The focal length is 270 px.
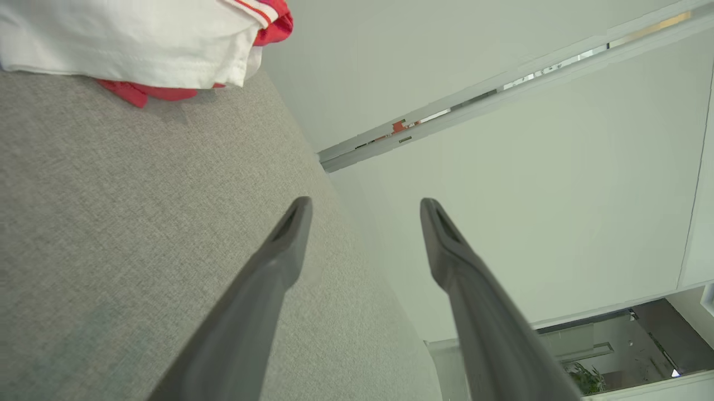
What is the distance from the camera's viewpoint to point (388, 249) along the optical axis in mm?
942

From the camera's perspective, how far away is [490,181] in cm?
77.3

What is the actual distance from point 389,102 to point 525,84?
0.321 m

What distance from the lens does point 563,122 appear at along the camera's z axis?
2.198ft

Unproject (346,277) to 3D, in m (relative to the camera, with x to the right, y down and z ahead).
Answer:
(-0.013, 0.117, 0.373)

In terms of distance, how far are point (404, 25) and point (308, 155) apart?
40.4 centimetres

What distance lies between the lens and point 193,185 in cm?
19.6

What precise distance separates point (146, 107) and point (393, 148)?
61.9 centimetres

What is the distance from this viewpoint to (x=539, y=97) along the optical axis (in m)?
0.645

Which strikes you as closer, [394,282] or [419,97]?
[419,97]

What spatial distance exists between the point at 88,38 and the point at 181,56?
0.142 ft

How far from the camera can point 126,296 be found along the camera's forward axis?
5.48 inches

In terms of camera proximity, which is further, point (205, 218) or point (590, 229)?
point (590, 229)

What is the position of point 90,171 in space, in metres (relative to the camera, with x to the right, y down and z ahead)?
(-0.143, -0.011, 0.140)

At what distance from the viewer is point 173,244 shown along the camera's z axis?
0.555 feet

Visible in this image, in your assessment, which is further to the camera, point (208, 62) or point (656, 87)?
point (656, 87)

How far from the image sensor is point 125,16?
0.135 metres

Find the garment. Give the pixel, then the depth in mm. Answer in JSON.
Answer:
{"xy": [128, 39], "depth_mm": 140}
